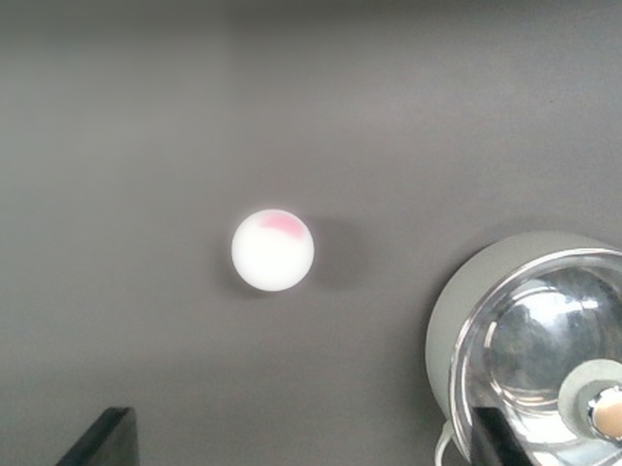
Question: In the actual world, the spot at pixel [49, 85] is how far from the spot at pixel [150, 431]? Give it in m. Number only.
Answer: 0.393

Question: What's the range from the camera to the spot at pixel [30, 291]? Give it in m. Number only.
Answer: 0.632

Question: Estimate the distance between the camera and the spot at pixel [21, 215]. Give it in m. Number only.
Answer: 0.624

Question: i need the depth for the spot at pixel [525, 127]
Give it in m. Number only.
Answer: 0.599

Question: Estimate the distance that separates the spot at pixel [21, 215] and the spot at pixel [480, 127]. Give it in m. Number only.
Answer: 0.504

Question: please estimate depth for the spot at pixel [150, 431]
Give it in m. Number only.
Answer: 0.643

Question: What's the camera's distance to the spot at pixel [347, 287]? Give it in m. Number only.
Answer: 0.622

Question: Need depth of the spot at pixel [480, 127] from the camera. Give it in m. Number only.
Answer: 0.601

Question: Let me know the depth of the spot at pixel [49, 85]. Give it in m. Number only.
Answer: 0.611

